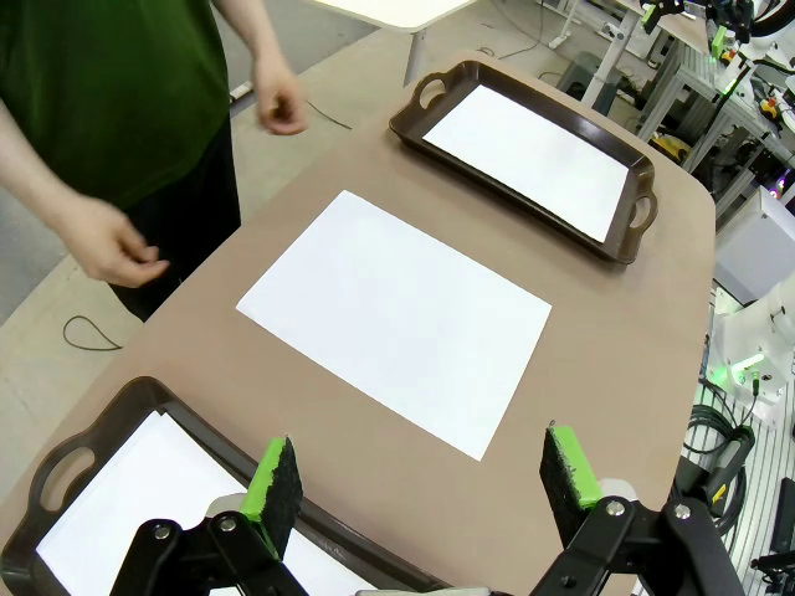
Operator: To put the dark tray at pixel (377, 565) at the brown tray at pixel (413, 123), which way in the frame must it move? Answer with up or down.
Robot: up
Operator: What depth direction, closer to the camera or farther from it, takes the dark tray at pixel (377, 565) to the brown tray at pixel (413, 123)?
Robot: farther
